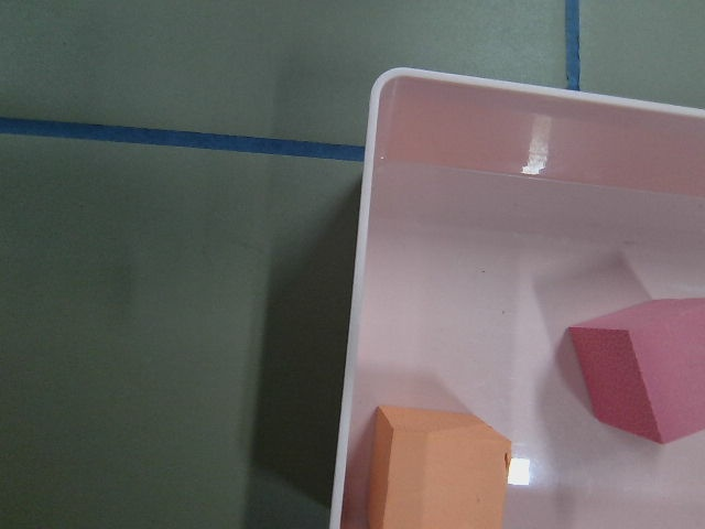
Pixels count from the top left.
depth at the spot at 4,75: 12.5 inches
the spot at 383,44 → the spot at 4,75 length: 9.5 inches
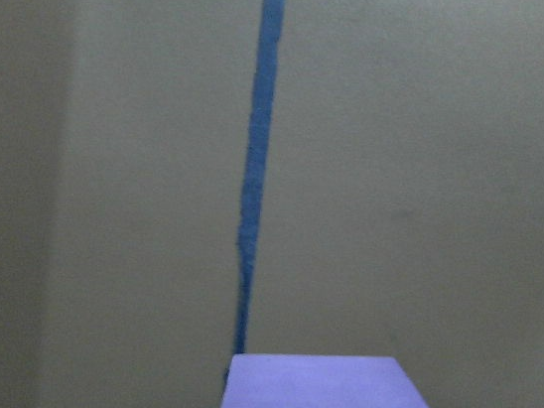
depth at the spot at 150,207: 8.6 inches
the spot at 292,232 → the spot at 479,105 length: 4.0 inches
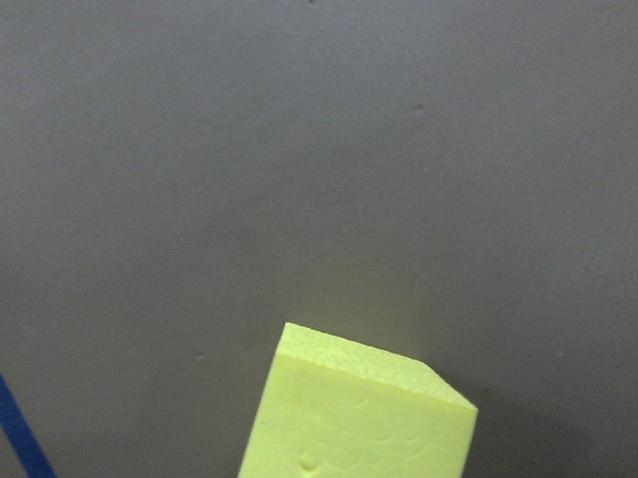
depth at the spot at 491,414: 7.5 inches
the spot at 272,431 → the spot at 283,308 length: 2.7 inches
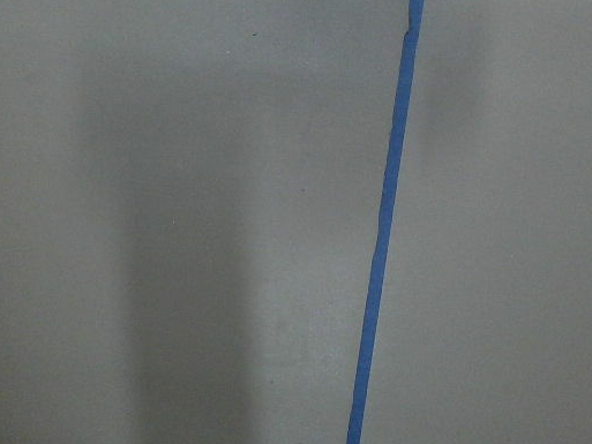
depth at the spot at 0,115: 15.3 inches
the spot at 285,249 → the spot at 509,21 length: 8.8 inches
